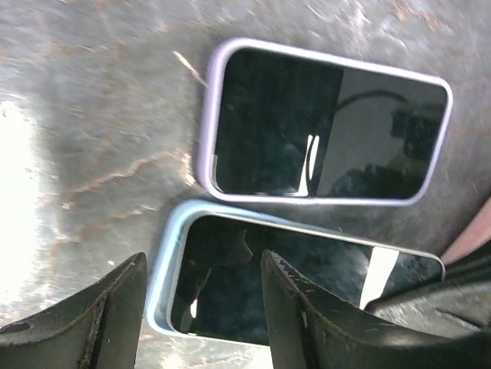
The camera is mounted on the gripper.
the phone at (304,125) forward offset from the fingertips along the gripper's pointing direction (millimetres): 71
the phone at (304,125) lateral position vs fingertips (millimetres): 51 right
